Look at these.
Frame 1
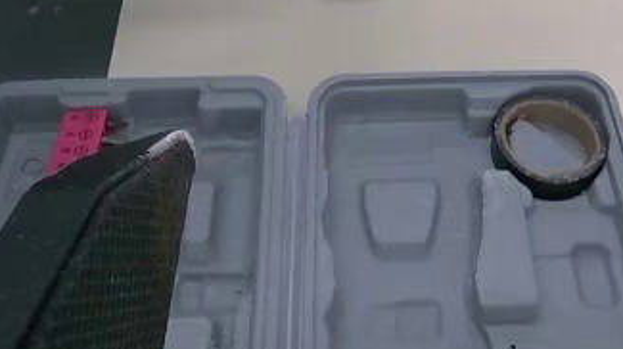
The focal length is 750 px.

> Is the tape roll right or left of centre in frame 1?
right
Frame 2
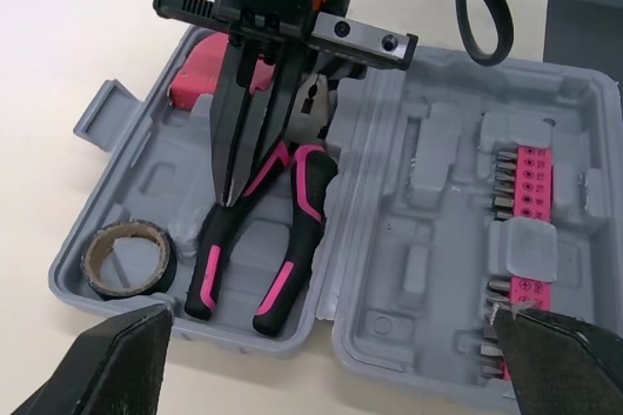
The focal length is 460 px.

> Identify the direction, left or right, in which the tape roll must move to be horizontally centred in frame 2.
right
